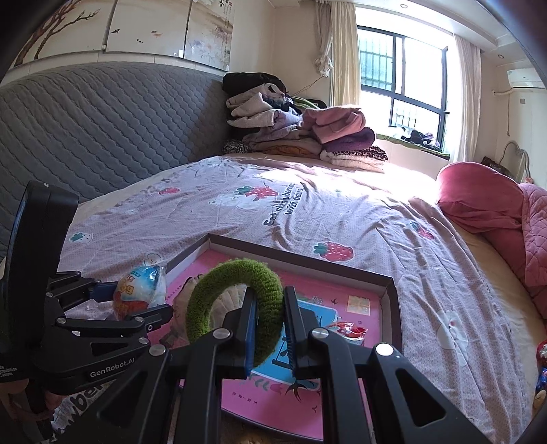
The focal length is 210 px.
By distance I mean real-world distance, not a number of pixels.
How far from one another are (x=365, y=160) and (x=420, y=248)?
2.644ft

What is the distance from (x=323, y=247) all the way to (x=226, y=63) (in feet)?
6.083

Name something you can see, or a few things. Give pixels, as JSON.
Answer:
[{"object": "small red wrapper", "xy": [350, 330]}, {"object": "fuzzy green ring", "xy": [236, 301]}]

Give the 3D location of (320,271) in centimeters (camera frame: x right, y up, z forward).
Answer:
(7.1, -4.7, 29.4)

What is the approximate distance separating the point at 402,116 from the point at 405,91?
0.452 m

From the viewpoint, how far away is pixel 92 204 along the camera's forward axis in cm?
48.3

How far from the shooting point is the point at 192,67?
1.027 m

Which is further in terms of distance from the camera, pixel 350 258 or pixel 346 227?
pixel 346 227

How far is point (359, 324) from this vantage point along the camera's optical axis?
22.5 centimetres

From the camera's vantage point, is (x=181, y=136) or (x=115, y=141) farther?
(x=181, y=136)

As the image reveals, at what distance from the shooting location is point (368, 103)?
2.417 meters

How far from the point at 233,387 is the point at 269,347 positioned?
0.341 ft

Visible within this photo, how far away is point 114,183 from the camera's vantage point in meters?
0.610

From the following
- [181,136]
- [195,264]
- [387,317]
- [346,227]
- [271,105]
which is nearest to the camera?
[387,317]

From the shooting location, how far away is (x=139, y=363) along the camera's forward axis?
5.4cm

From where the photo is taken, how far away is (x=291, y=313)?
0.090 metres

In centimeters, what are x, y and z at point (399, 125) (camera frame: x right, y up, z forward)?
(195.2, 172.1, 241.1)

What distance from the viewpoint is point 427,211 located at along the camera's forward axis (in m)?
0.496
